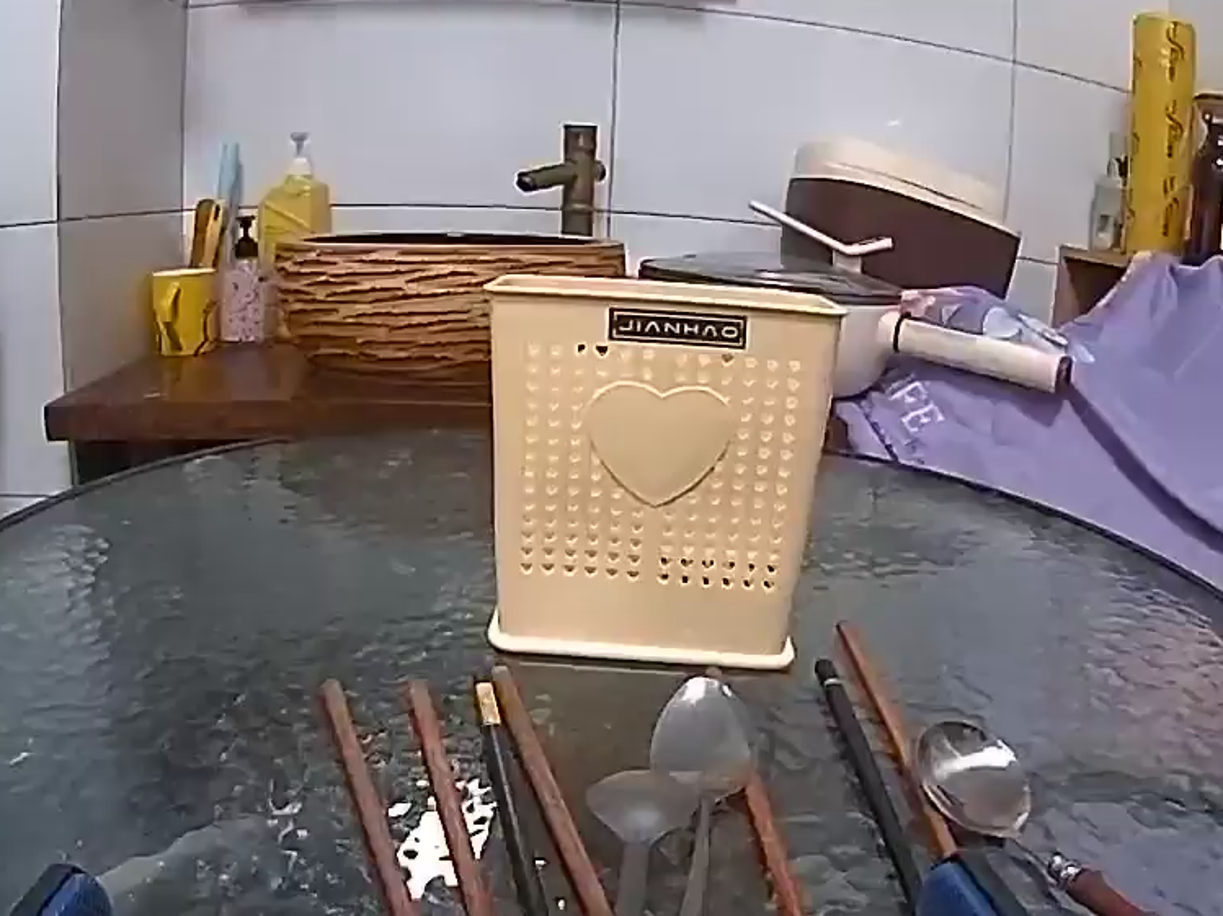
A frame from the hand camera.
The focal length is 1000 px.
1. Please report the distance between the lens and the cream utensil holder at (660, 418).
388 mm.
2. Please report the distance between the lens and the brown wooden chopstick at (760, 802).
320 mm.
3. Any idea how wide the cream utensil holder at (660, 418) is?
130 mm.
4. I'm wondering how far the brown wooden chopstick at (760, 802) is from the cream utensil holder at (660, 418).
155 mm.
